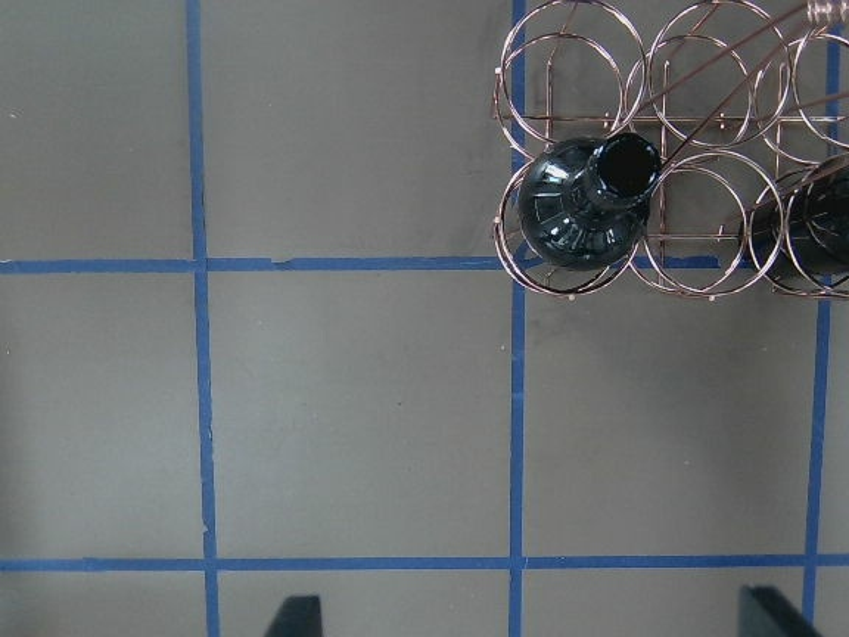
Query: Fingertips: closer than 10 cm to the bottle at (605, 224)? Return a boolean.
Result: False
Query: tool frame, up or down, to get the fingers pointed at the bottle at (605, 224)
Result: Up
